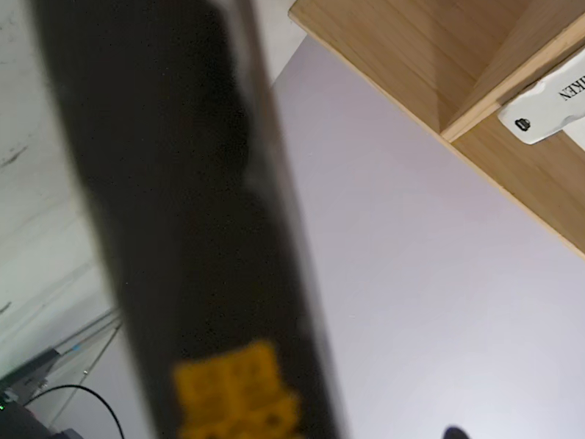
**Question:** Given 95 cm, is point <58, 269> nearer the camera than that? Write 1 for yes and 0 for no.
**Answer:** 1

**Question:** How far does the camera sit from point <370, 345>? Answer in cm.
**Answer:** 75.6 cm.

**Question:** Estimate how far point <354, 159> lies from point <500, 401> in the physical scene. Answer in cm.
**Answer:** 40.0 cm.

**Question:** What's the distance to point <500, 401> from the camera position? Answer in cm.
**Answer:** 73.3 cm.

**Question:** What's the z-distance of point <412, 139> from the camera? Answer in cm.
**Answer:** 71.1 cm.

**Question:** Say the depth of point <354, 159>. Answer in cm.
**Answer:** 72.8 cm.

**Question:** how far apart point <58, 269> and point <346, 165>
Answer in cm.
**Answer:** 41.9 cm.

